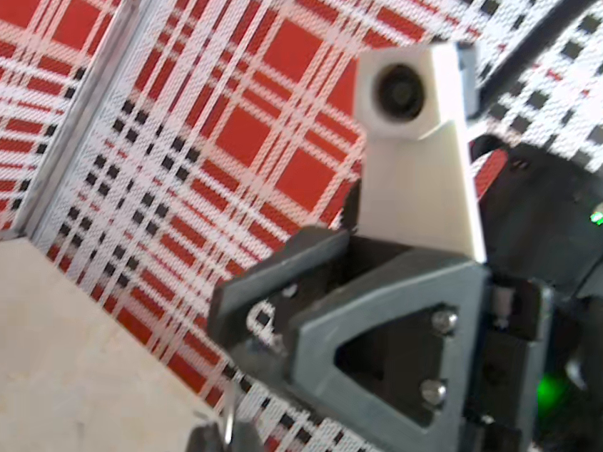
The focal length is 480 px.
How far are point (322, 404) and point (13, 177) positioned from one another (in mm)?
774

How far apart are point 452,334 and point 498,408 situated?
29mm

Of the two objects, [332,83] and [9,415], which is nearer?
[9,415]

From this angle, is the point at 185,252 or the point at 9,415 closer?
the point at 9,415

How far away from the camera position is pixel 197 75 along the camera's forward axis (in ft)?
2.418

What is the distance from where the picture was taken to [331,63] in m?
0.700

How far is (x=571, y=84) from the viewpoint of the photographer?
65.3 centimetres

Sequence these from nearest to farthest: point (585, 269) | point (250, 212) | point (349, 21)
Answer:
1. point (585, 269)
2. point (349, 21)
3. point (250, 212)

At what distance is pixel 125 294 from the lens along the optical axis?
80.5 centimetres

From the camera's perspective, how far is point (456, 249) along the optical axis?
204mm

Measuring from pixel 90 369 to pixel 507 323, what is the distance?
1.881 ft

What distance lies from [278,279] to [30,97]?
673 millimetres

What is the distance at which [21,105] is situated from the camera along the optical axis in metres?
0.654

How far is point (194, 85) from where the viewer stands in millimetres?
741

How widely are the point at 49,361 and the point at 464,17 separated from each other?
682 mm

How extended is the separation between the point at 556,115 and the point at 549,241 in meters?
0.481

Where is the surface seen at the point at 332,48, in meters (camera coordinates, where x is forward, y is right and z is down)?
(0.697, 0.041, -0.243)

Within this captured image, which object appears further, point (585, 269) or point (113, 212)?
point (113, 212)

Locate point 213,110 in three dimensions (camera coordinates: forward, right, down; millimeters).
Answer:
(739, -142, -173)

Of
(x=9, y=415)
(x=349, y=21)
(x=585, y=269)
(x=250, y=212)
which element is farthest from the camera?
(x=250, y=212)

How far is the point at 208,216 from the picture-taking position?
76.2cm

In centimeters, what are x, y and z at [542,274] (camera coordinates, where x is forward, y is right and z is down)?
(24.9, 10.8, 1.9)

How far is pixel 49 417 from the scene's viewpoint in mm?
513
